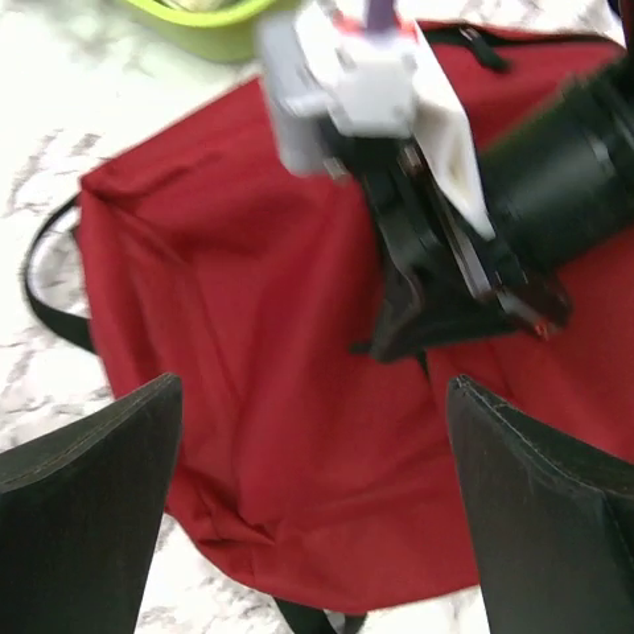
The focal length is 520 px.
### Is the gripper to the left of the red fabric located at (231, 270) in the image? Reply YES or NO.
NO

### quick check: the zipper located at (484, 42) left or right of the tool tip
It's right for the zipper located at (484, 42).

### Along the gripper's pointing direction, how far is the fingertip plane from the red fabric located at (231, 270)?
16.0cm forward.

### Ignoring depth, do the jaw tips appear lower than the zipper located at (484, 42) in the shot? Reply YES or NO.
YES.

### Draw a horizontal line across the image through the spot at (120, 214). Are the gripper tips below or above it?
In the image, the gripper tips are below the spot at (120, 214).

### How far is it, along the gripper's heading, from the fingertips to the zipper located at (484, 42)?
It's 23.4cm.

